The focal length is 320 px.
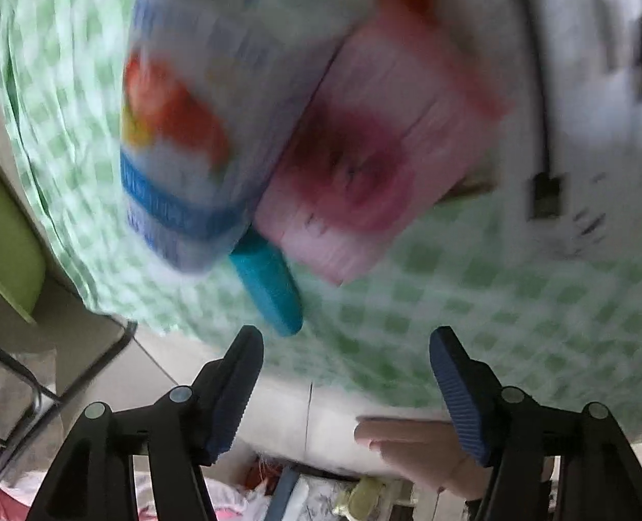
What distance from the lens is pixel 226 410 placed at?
8.1 cm

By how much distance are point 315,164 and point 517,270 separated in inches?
3.25

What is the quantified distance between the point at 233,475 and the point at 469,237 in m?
1.756

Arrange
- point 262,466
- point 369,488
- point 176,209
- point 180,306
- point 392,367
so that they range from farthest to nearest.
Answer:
point 262,466, point 369,488, point 180,306, point 392,367, point 176,209

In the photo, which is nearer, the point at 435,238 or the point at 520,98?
the point at 520,98

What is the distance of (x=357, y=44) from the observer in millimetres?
62

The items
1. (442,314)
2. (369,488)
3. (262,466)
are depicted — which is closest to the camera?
(442,314)

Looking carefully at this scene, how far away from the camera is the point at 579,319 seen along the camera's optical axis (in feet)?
0.348

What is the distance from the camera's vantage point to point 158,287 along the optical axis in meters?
0.203

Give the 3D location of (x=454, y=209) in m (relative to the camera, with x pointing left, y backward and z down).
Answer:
(-0.042, -0.093, -0.016)

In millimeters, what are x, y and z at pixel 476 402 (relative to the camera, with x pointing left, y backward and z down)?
(-40, -70, 38)

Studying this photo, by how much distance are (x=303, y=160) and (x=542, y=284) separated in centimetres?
10.0

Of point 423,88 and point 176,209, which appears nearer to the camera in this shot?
point 423,88

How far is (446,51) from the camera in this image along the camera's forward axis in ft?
0.188

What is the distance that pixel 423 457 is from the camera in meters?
0.282

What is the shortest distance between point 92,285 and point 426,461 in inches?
14.81

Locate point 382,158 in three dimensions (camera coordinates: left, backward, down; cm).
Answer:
(-1.6, -8.1, -2.8)

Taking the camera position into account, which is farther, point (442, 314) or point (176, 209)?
point (442, 314)

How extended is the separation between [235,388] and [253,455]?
74.43 inches

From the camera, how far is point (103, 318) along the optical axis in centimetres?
44.6

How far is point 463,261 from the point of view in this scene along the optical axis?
10.7cm

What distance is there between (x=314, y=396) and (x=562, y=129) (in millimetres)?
317

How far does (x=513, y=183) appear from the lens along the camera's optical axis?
0.079 meters
